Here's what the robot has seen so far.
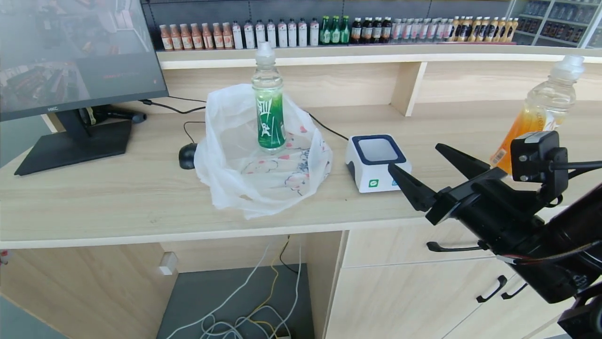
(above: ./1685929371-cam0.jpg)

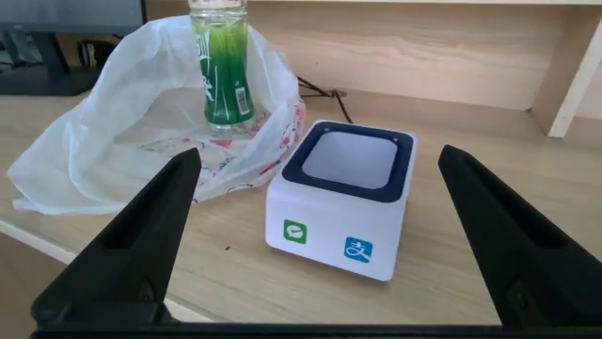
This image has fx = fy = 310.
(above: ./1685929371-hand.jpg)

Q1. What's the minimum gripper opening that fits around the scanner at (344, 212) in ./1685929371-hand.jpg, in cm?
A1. 9 cm

